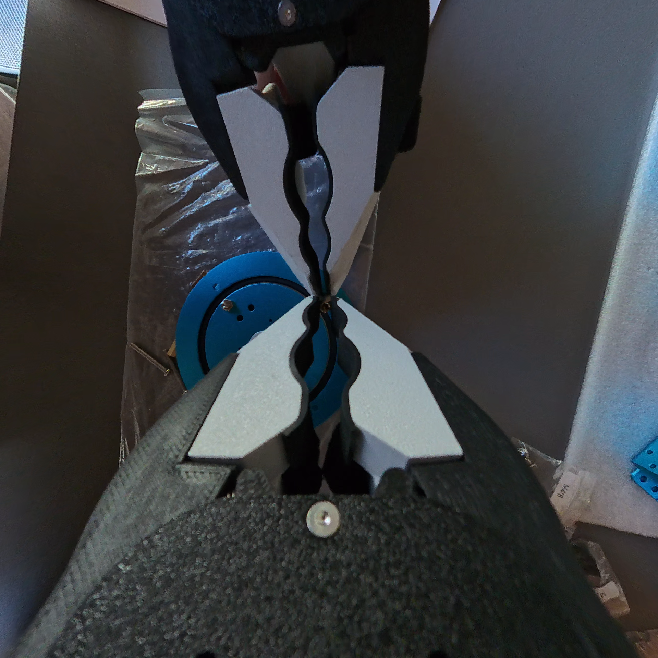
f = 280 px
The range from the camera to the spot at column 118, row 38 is 0.197 meters.
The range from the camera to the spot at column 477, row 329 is 0.190 meters.
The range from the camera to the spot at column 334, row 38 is 0.094 meters.
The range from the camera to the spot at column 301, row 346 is 0.100 meters.
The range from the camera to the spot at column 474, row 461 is 0.063 meters.
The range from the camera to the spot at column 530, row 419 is 0.190 meters.
